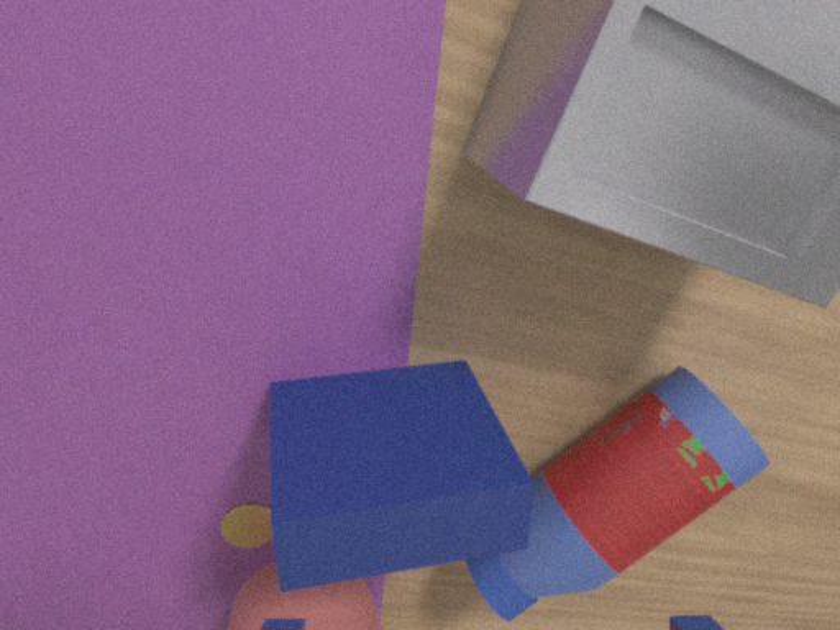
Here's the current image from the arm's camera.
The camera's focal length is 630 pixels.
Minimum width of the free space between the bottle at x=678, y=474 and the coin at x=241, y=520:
0.077 m
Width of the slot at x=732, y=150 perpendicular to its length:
0.039 m
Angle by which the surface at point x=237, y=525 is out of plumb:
90°
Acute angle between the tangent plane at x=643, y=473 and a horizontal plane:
50°
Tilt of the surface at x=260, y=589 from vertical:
9°
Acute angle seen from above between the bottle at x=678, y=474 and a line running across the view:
39°
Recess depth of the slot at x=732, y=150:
0.006 m
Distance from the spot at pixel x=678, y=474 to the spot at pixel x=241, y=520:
0.163 m
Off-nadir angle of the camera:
29°
